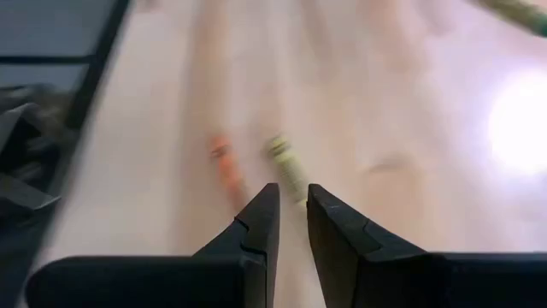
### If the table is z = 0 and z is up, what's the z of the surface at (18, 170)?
1.6 inches

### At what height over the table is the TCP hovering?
2.3 inches

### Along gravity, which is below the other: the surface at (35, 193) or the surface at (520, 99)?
The surface at (520, 99)

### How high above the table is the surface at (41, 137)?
1.4 inches

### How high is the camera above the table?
6.3 inches

